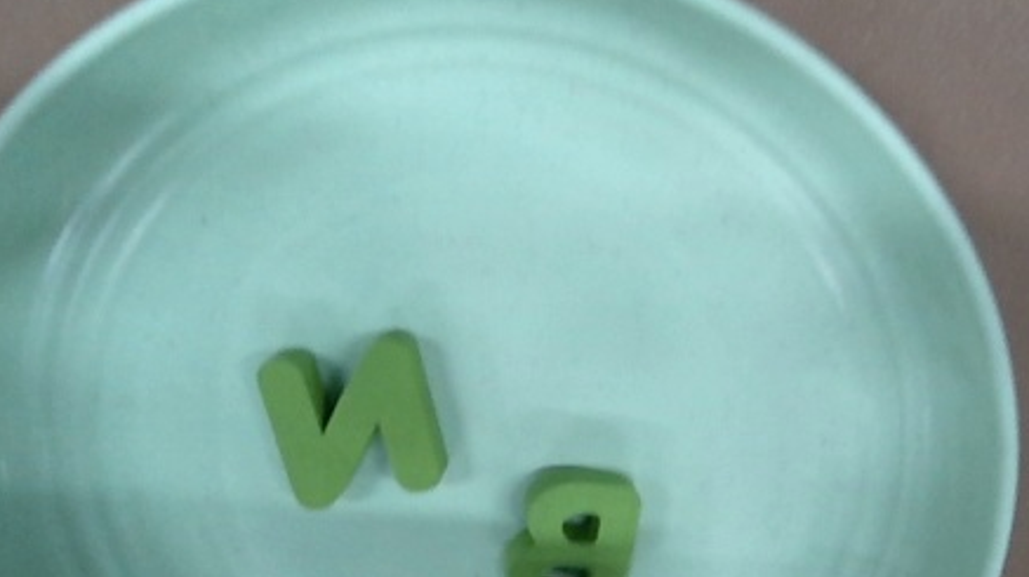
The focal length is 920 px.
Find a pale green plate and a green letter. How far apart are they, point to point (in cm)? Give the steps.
Pale green plate: at (672, 262), depth ≈ 17.0 cm
Green letter: at (384, 394), depth ≈ 16.8 cm
Offset in the image plane ≈ 5.8 cm
Depth offset = 17.0 - 16.8 = 0.2 cm
Distance = √(offset in the image plane² + depth offset²) = √(5.8² + 0.2²) = 5.8 cm
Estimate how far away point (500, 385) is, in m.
0.177
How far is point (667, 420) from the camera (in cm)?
18.0
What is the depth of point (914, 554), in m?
0.176
